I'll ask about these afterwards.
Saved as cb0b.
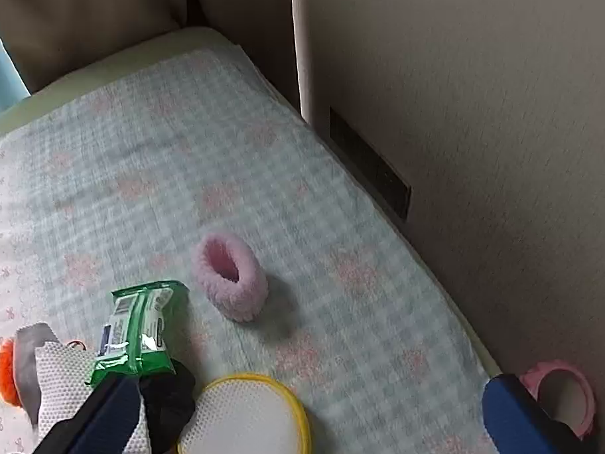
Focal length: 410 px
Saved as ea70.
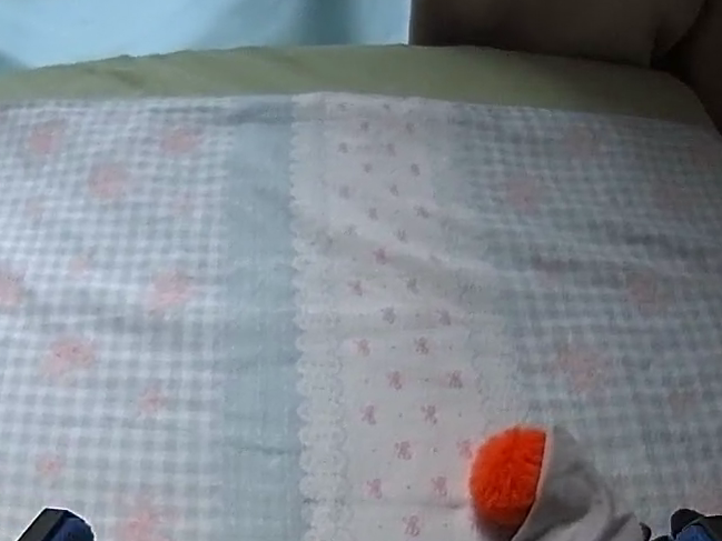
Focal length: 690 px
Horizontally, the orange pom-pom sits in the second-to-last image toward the left.
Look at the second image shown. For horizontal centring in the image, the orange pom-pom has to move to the left.
